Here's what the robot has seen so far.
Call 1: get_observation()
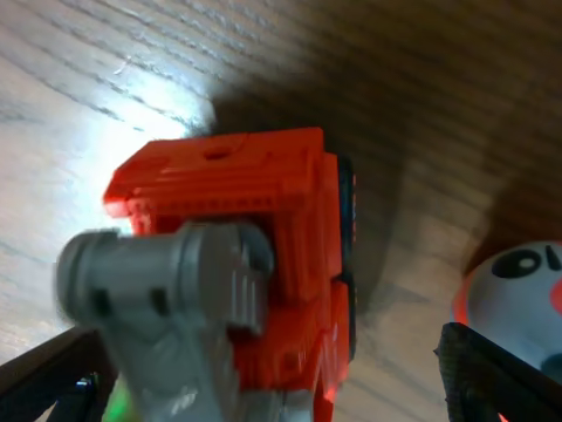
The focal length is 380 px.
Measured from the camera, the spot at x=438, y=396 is 0.170 m away.
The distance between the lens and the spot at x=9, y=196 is 0.147 m.
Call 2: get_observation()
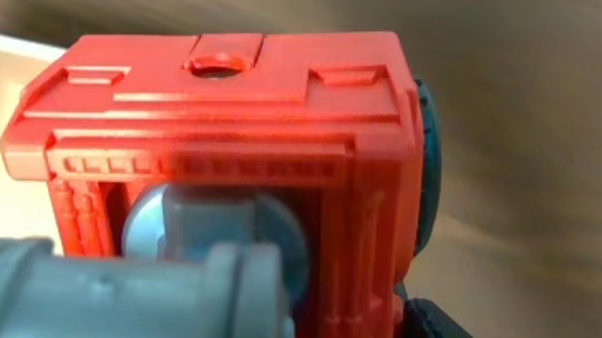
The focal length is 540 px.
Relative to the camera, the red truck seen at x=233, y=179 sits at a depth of 0.068 m.
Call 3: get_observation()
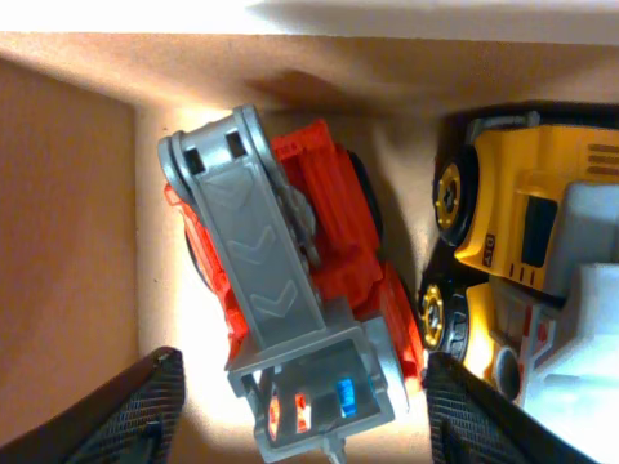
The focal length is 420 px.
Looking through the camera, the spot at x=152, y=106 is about 0.153 m away.
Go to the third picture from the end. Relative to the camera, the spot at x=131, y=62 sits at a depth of 0.118 m.
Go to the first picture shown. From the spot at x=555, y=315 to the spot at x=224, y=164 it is 0.087 m.
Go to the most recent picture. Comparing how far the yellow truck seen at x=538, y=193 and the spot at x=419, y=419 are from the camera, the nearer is the yellow truck seen at x=538, y=193.
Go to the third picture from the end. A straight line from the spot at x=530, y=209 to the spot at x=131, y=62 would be 0.138 m long.
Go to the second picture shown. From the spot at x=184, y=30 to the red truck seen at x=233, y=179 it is 0.299 m.
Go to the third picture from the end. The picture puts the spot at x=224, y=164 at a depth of 0.084 m.
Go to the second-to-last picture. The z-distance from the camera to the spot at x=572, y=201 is 0.372 m.
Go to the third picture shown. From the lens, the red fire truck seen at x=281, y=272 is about 0.097 m away.
